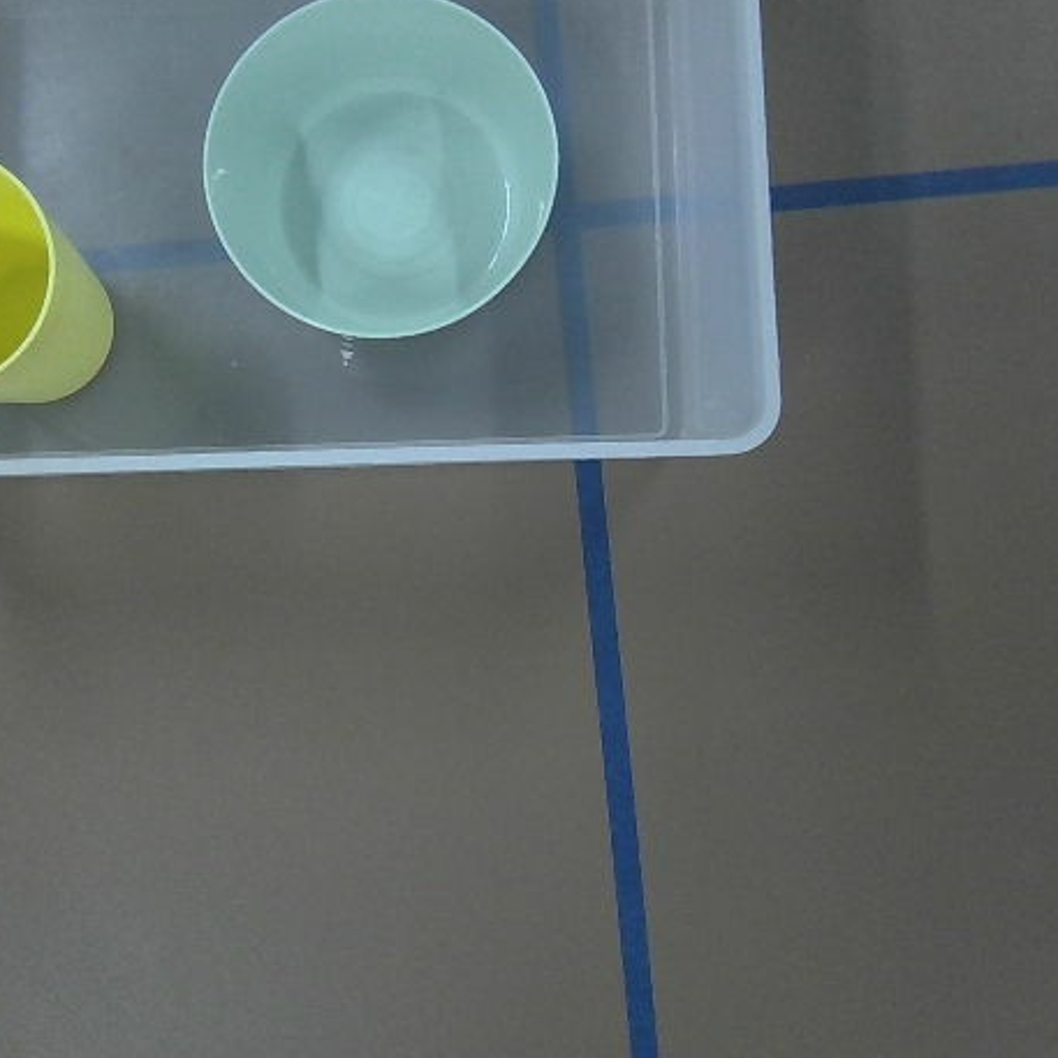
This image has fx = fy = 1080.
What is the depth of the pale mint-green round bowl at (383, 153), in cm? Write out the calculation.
Physical size: about 12.1 cm
Edges: (204, 163), (556, 163)
Apparent size = 556 - 204 = 352 px
Depth = focal length * physical size / apparent size = 1080 * 12.1 / 352 = 37.1 cm
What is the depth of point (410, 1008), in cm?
39.4
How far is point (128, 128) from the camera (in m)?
0.412
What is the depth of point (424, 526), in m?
0.403
